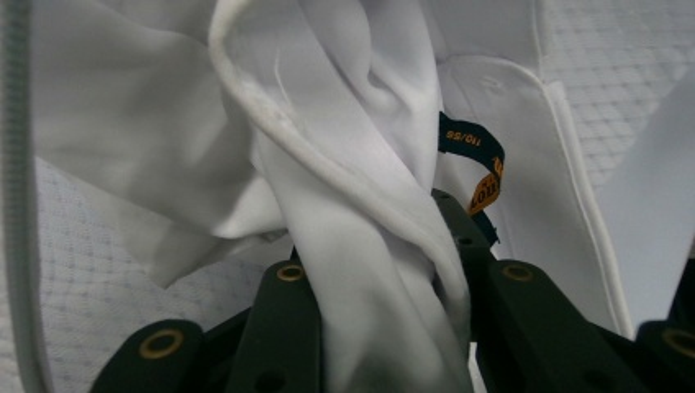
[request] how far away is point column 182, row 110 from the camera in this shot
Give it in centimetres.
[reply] Around 9.7 cm
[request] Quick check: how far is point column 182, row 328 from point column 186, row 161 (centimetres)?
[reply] Around 5.1 cm
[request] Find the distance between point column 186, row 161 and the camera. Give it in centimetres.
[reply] Around 9.8 cm
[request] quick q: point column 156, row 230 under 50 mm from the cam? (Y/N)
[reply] N
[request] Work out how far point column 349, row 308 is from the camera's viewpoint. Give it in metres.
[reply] Around 0.067 m
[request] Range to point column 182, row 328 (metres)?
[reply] Around 0.062 m
